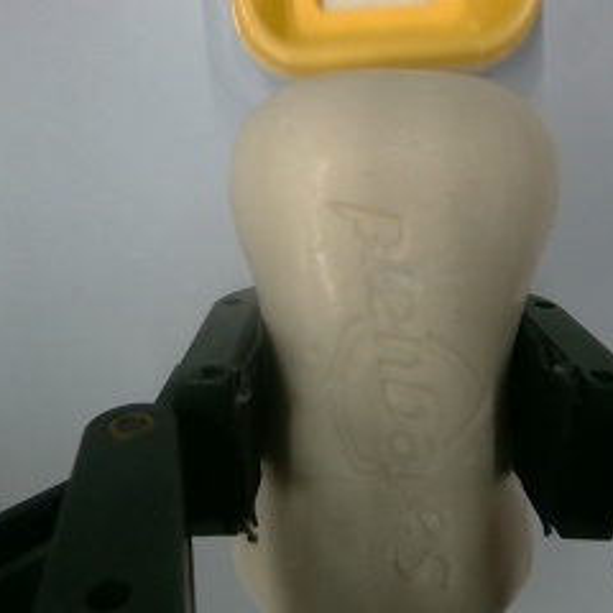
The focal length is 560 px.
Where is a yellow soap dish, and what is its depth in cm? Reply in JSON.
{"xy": [310, 37], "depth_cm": 17.0}
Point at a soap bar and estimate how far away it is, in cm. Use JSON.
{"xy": [392, 182], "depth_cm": 6.4}
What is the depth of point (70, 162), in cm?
20.6
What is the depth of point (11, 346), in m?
0.216
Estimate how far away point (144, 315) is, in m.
0.215
